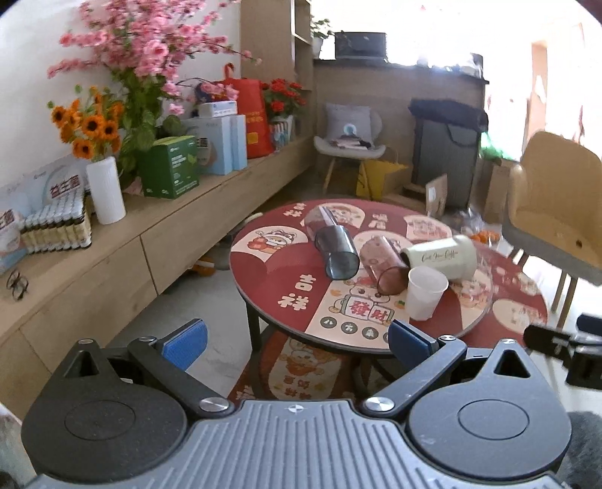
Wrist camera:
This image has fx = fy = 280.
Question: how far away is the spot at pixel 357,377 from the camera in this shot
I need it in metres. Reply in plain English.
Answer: From where the picture was taken, the spot at pixel 357,377 is about 0.774m away.

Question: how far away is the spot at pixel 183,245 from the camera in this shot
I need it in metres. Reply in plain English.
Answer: From where the picture was taken, the spot at pixel 183,245 is about 0.895m away.

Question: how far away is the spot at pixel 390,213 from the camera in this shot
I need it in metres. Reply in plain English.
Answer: From where the picture was taken, the spot at pixel 390,213 is about 0.767m away.

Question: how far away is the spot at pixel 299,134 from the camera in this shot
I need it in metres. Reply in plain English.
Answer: From where the picture was taken, the spot at pixel 299,134 is about 1.969m away.

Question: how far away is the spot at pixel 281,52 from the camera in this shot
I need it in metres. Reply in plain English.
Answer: From where the picture was taken, the spot at pixel 281,52 is about 1.408m away.

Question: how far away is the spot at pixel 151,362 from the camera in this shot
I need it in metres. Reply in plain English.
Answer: From where the picture was taken, the spot at pixel 151,362 is about 0.075m away.

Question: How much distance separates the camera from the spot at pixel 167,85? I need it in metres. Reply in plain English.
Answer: Along the camera's viewing axis, the spot at pixel 167,85 is 0.577m out.

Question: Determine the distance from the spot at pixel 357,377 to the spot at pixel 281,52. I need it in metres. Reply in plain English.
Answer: Between the spot at pixel 357,377 and the spot at pixel 281,52, the distance is 1.759m.

